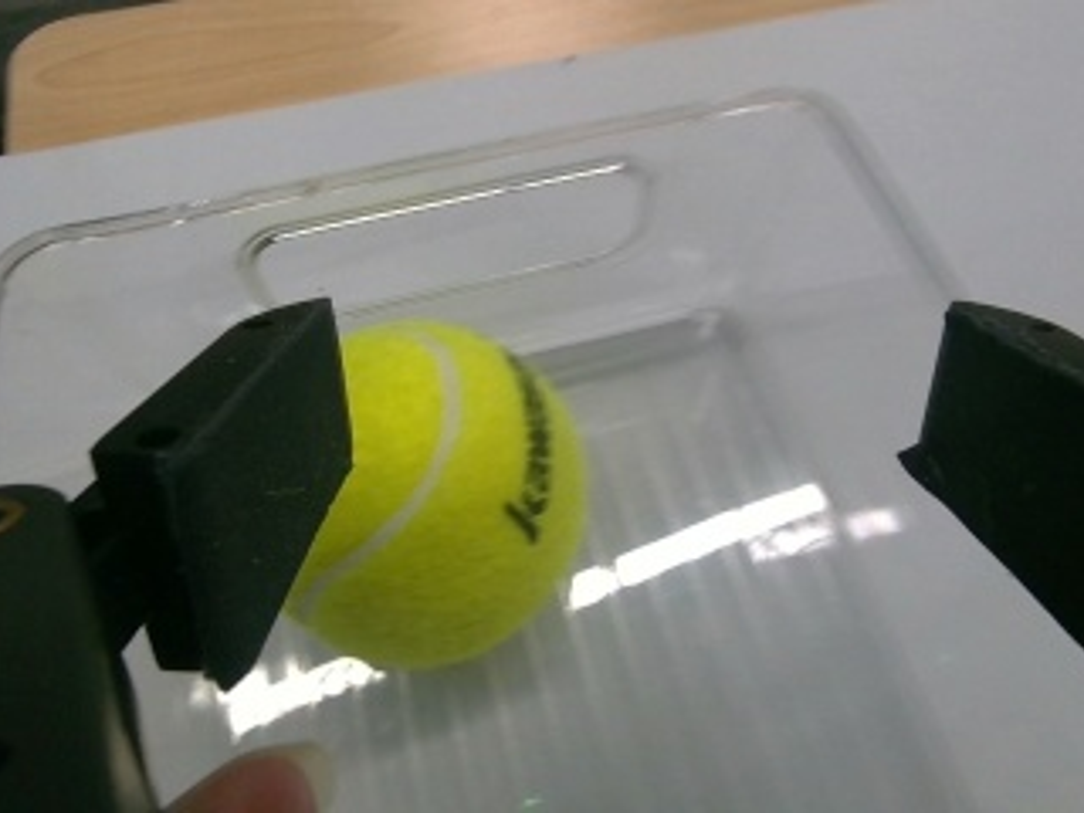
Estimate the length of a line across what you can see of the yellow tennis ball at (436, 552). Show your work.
Physical size ≈ 6.7 cm
Endpoints: (411, 670), (484, 339)
Apparent size = √((484 − 411)² + (670 − 339)²) = 339 px
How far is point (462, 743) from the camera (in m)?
0.163
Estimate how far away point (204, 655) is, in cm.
7.3
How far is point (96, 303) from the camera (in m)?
0.149
